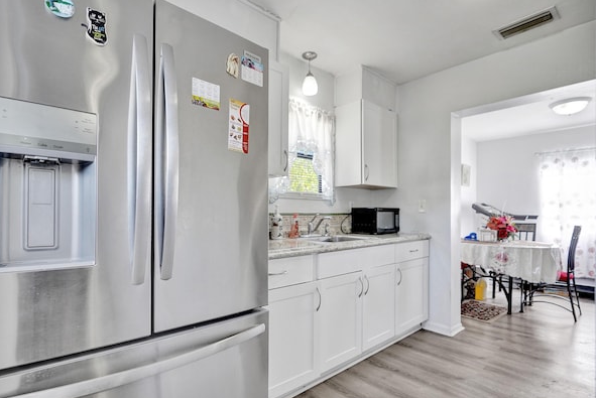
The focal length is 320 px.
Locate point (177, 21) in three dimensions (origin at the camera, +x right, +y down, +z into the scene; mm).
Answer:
(-382, -562, 1025)

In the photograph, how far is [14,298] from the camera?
724mm

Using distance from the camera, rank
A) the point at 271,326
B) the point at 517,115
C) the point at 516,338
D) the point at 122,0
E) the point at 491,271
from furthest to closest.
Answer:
the point at 517,115
the point at 491,271
the point at 516,338
the point at 271,326
the point at 122,0

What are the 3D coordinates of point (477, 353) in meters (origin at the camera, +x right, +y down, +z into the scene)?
(1.42, 1.23, 2.59)

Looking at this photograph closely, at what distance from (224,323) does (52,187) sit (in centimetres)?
67

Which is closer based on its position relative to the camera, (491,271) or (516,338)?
(516,338)

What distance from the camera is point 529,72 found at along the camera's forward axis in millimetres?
2612

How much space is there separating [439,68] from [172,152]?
2899 mm

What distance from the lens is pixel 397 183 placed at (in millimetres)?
3411

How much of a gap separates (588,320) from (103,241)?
179 inches

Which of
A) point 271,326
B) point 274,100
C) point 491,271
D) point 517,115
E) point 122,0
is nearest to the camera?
point 122,0

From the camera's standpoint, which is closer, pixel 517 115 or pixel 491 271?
pixel 491 271

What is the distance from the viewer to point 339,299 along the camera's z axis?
2152mm

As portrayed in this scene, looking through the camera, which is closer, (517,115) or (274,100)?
(274,100)

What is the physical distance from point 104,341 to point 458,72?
10.9 feet

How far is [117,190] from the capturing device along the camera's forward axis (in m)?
0.88

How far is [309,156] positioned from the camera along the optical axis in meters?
2.97

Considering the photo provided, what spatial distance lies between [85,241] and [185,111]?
1.59 ft

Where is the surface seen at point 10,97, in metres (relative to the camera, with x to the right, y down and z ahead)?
(-0.68, -0.24, 0.74)

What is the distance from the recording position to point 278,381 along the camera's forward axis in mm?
1765

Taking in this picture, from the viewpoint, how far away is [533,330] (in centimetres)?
310

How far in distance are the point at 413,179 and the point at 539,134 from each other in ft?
11.8

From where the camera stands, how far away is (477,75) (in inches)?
114
